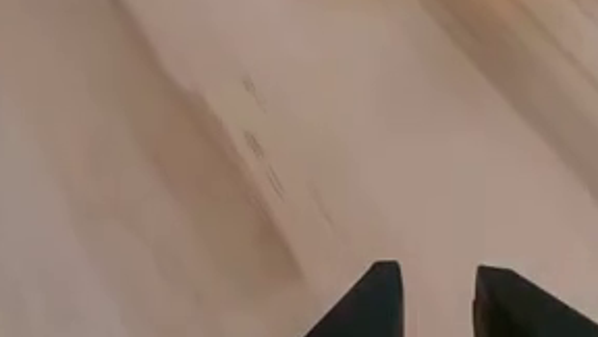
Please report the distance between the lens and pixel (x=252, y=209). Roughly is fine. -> Around 20 cm.
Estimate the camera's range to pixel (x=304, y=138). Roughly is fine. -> 22 cm or so.
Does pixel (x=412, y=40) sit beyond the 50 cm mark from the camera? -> no
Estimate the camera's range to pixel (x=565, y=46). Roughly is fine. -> It's 29 cm away.
